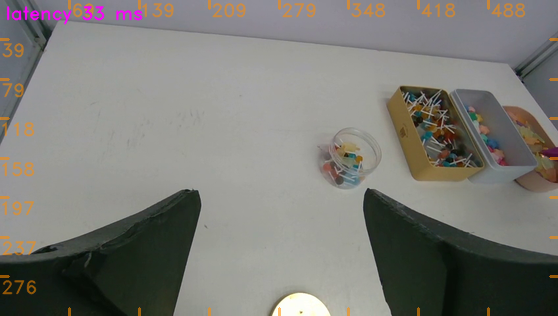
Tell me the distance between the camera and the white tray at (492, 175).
about 0.513 m

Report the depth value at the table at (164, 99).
about 0.508 m

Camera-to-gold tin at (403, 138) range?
about 0.549 m

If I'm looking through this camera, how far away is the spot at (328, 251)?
about 0.416 m

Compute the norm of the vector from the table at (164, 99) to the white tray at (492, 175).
about 0.607 m

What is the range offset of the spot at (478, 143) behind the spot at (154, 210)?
about 0.410 m

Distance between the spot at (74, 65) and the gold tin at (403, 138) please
about 0.625 m

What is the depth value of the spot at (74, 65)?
about 0.511 m

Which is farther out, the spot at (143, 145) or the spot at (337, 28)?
the spot at (337, 28)

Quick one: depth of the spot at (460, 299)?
about 0.067 m

